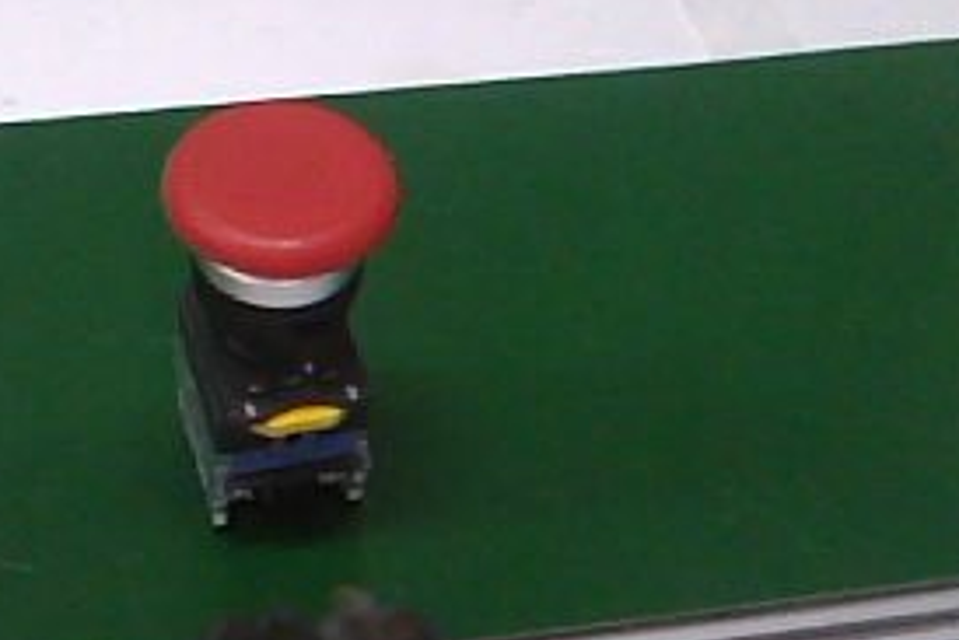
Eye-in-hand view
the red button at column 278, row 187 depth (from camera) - 26.8 centimetres.
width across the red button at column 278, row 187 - 3.7 centimetres.
